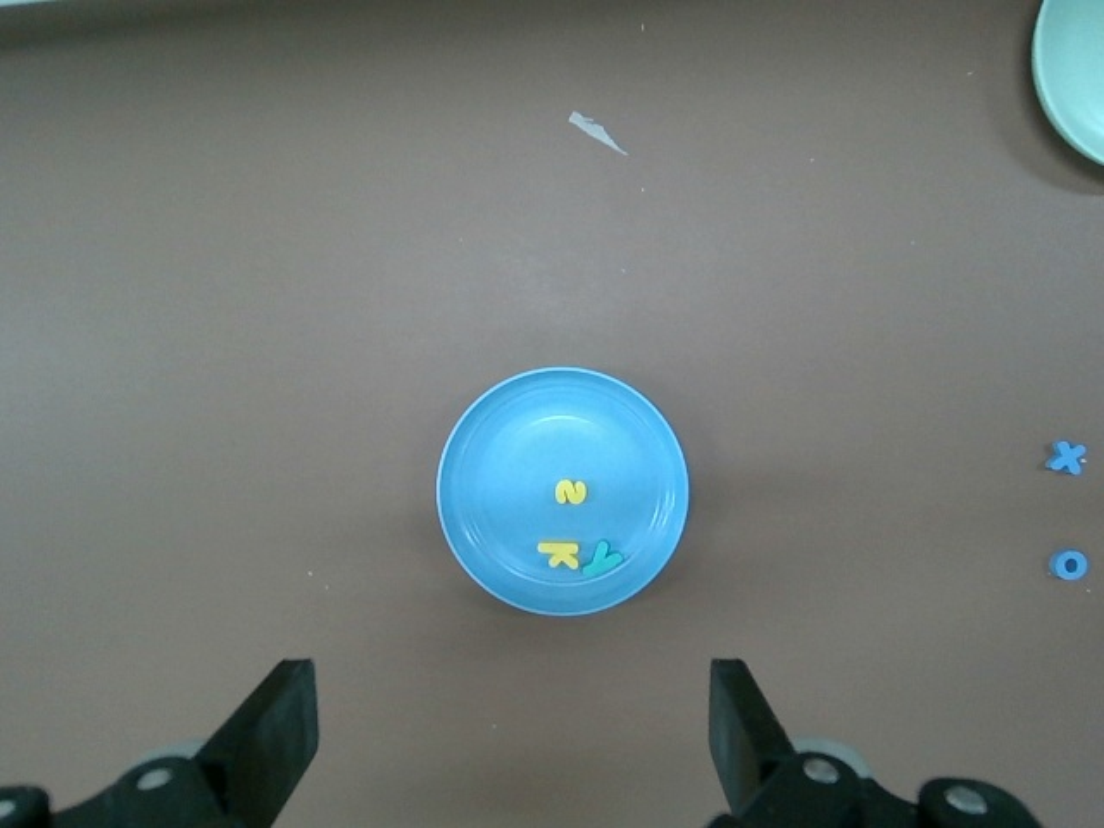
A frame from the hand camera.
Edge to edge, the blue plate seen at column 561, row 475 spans 0.20 meters.
